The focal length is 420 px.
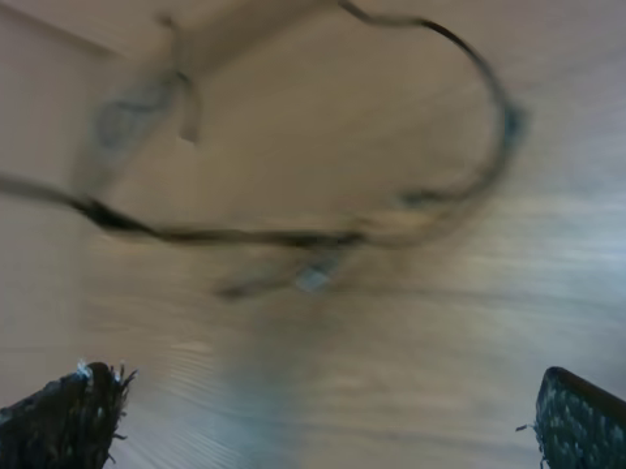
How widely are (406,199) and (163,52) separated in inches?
23.53

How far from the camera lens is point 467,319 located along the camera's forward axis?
0.343m

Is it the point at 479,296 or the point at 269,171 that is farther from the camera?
the point at 269,171

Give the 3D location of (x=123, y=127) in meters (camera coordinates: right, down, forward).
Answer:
(-0.378, -0.215, 0.861)

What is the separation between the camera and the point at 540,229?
1.017 ft

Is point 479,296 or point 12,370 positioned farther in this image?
point 12,370

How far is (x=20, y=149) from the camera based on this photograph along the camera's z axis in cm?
81.7

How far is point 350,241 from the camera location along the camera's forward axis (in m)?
0.436

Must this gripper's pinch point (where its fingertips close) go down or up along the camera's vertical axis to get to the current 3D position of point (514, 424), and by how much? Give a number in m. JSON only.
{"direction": "down", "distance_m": 0.109}

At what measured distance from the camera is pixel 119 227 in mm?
831

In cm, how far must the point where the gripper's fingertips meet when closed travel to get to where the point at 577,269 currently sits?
26.9

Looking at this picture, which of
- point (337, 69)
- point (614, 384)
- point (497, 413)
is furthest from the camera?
point (337, 69)

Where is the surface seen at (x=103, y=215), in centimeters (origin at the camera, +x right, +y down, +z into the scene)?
(-42.8, -3.9, 88.6)

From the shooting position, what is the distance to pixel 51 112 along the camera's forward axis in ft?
2.806

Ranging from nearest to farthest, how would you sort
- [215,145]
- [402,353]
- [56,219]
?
[402,353], [215,145], [56,219]

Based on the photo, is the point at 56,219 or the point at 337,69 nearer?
the point at 337,69

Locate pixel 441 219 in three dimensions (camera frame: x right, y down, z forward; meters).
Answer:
(0.113, -0.013, 0.367)

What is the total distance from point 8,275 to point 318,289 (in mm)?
656

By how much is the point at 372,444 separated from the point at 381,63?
375 mm

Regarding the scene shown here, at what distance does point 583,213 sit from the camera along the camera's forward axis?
291 mm

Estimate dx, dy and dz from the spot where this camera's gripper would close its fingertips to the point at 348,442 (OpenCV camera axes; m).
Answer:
(0.031, 0.171, 0.321)

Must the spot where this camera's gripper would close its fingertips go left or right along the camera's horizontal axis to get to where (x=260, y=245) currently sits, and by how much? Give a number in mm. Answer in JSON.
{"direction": "left", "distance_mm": 70}

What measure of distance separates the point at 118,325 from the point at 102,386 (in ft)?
2.576

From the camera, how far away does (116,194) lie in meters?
0.855

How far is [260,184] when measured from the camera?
54.5cm

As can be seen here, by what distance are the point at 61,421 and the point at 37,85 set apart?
0.961 meters

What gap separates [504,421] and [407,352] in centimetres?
9.5
